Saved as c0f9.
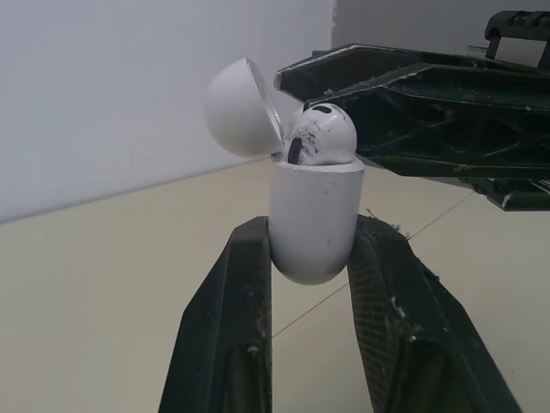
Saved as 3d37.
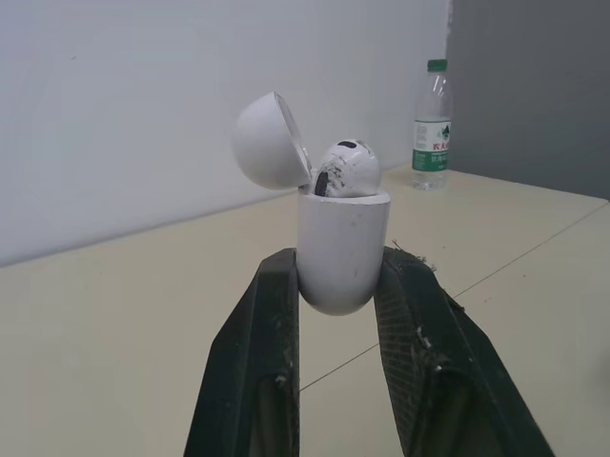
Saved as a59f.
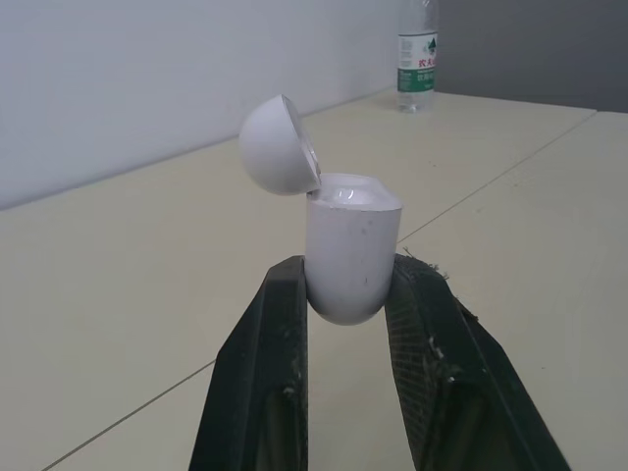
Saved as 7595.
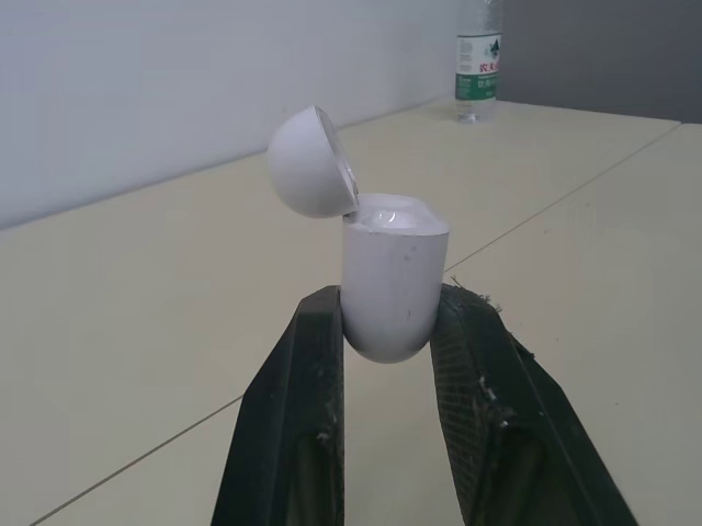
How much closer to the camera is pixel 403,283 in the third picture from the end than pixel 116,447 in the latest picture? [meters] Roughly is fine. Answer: 0.15 meters
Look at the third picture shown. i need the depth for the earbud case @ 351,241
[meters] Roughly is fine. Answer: approx. 0.08 meters
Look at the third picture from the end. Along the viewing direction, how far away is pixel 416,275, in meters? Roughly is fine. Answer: approx. 0.08 meters
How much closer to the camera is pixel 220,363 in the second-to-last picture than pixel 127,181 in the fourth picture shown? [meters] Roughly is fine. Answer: 0.47 meters
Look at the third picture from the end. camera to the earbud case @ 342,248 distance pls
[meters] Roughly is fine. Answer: approx. 0.08 meters
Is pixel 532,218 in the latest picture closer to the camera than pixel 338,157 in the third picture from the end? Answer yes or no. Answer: no
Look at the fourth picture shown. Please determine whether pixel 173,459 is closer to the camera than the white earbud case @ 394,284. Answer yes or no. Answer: no
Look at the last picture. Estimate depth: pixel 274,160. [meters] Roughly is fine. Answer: approx. 0.08 meters
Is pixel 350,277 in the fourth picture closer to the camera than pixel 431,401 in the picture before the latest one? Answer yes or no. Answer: no
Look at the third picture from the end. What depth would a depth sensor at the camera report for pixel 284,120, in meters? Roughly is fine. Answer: approx. 0.07 meters
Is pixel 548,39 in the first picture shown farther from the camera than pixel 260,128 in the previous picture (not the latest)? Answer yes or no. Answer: yes
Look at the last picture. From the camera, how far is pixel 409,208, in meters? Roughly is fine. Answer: approx. 0.08 meters
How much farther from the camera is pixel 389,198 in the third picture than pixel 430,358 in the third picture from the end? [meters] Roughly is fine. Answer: 0.02 meters
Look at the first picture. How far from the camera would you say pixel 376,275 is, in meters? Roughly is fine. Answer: approx. 0.07 meters
